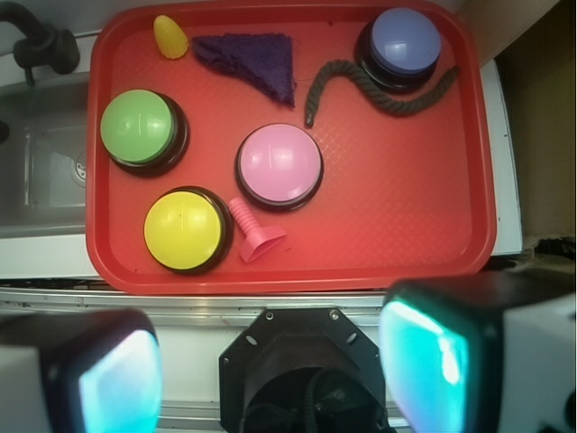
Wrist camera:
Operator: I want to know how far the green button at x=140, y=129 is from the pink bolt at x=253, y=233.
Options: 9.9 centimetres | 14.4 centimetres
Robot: 14.4 centimetres
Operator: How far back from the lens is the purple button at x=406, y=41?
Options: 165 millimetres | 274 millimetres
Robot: 274 millimetres
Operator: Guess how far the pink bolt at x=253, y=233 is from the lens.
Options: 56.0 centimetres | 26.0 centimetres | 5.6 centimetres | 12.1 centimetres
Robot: 26.0 centimetres
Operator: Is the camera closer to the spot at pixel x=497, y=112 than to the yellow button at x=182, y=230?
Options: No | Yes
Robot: No
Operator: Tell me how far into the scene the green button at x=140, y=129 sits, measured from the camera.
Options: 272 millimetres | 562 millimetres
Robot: 272 millimetres
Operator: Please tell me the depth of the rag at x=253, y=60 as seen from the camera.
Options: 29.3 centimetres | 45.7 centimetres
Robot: 29.3 centimetres
